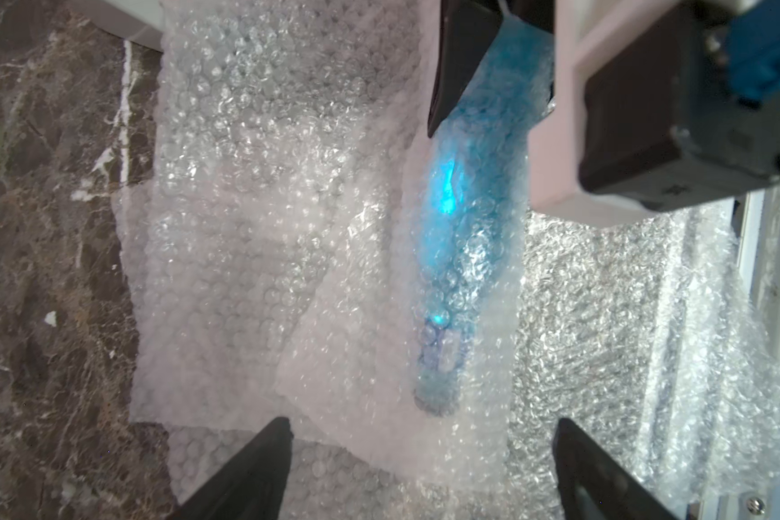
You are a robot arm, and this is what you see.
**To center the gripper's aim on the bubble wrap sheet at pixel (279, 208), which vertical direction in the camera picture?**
up

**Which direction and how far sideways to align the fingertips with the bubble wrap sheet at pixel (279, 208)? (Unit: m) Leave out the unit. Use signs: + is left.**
0.100

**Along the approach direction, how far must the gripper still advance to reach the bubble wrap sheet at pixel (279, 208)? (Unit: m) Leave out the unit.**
0.146

